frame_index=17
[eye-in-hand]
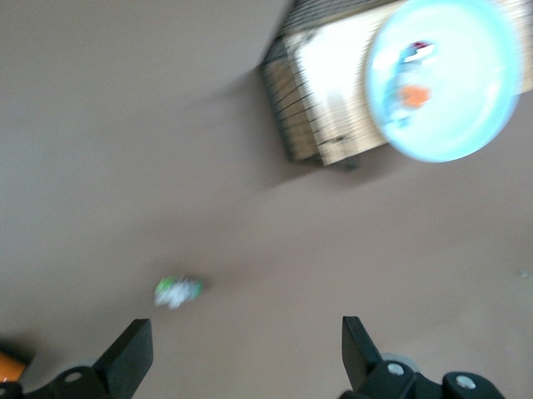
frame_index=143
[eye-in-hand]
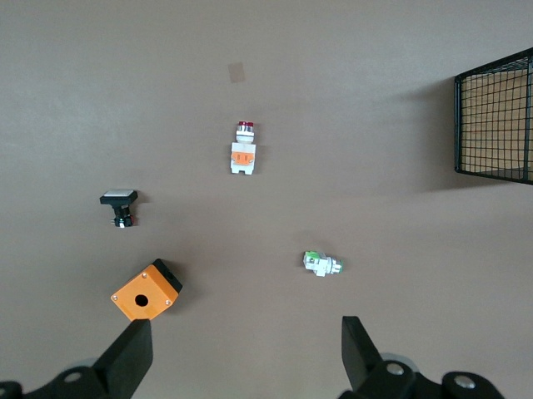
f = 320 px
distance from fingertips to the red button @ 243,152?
about 379 mm
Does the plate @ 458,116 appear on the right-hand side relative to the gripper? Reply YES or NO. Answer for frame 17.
YES
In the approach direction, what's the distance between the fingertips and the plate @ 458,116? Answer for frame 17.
about 259 mm
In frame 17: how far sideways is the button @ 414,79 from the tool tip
right by 185 mm
